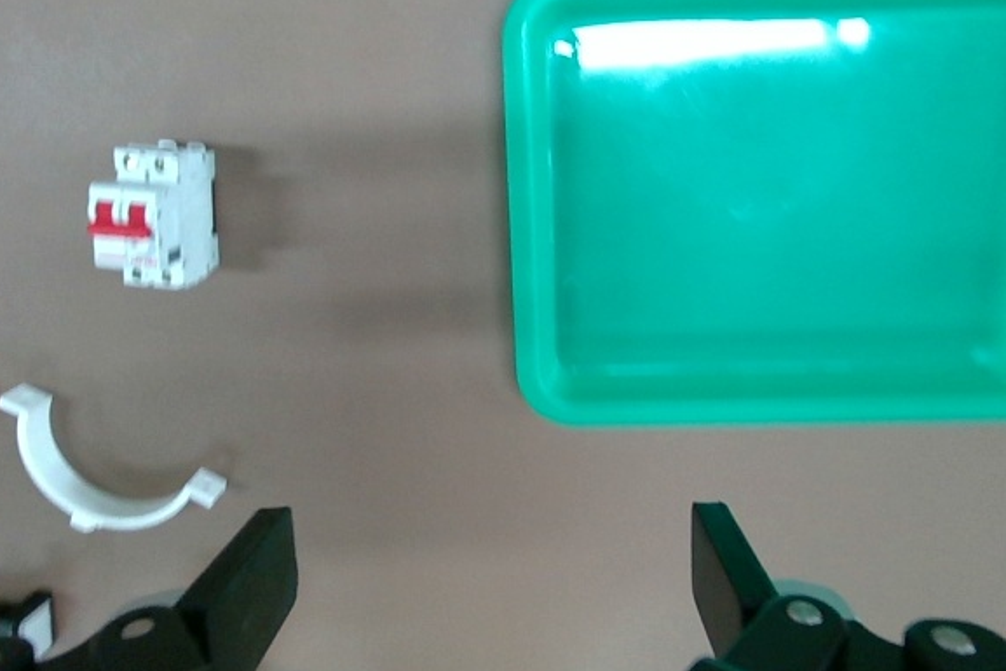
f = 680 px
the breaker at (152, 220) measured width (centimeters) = 6.6
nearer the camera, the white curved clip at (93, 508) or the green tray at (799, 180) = green tray
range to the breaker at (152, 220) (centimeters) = 35.8
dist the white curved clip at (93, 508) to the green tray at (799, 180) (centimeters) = 51.7
